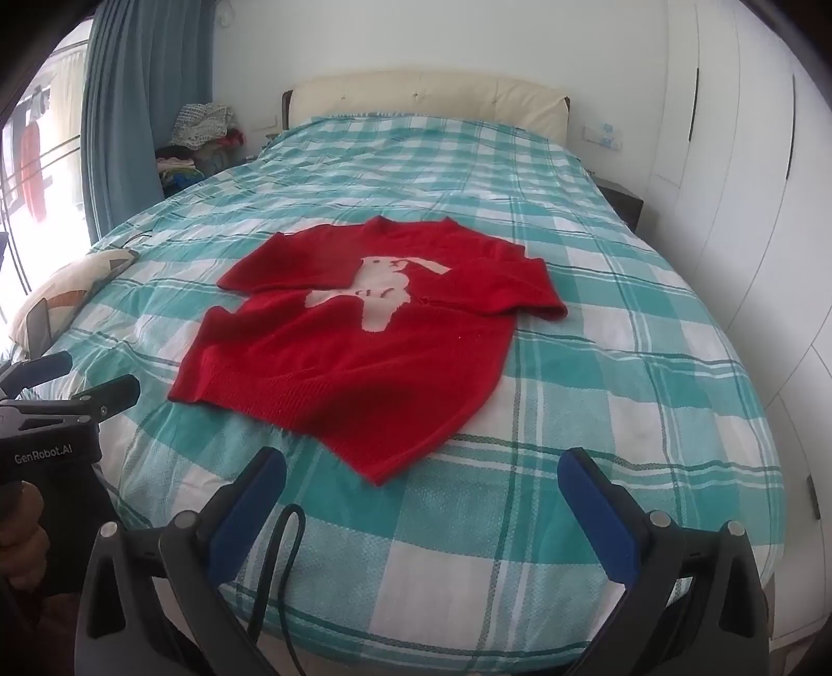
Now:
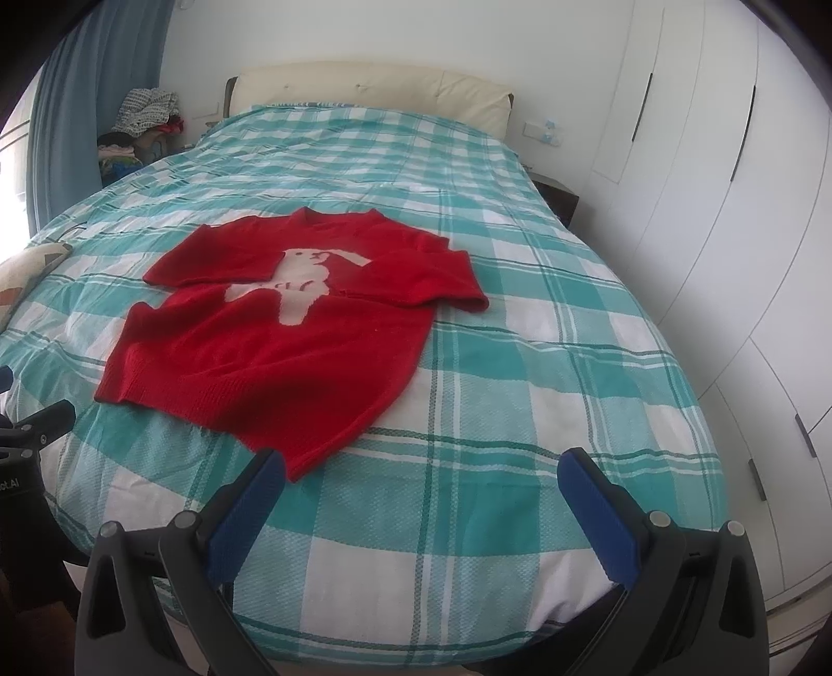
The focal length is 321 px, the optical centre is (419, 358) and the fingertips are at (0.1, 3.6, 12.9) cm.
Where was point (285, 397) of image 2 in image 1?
[371, 401]
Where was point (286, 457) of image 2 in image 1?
[369, 460]
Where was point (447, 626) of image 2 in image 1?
[514, 633]
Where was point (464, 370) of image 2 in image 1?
[546, 378]
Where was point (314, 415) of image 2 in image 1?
[400, 420]
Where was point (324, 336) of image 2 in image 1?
[407, 343]
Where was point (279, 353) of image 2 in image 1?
[362, 358]
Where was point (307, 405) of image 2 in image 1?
[393, 410]
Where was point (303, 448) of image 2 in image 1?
[388, 452]
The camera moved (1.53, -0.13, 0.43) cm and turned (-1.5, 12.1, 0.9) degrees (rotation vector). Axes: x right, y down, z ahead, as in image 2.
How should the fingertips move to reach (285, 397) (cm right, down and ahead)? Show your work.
Same point in image 1: (371, 401)
Lens distortion: too large to triangulate
Depth ~ 24.0 cm
Right of the camera ~ -10.8 cm
Down from the camera ~ 3.1 cm
Offset = (right, down, depth) - fingertips = (-10.8, 3.1, 24.0) - (0.1, 3.6, 12.9) = (-10.9, -0.5, 11.1) cm
Between the fingers? no
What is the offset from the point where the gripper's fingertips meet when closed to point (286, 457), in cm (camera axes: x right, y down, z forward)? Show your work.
Same point in image 1: (369, 460)
Lens distortion: too large to triangulate
Depth ~ 21.3 cm
Right of the camera ~ -9.7 cm
Down from the camera ~ 7.3 cm
Offset = (right, down, depth) - fingertips = (-9.7, 7.3, 21.3) - (0.1, 3.6, 12.9) = (-9.8, 3.7, 8.4) cm
Between the fingers? no
